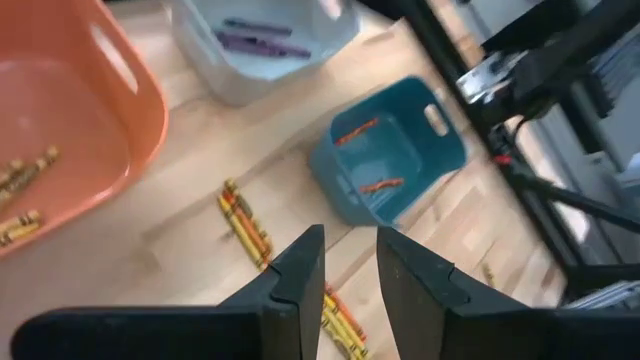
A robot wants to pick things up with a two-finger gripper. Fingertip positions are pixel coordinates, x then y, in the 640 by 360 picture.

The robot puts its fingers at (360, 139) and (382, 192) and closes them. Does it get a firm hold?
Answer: No

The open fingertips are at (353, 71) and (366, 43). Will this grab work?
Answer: No

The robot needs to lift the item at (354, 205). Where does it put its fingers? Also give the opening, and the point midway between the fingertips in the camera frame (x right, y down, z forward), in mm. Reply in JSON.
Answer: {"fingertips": [[396, 155], [416, 210]], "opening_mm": 82, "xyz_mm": [117, -1, 454]}

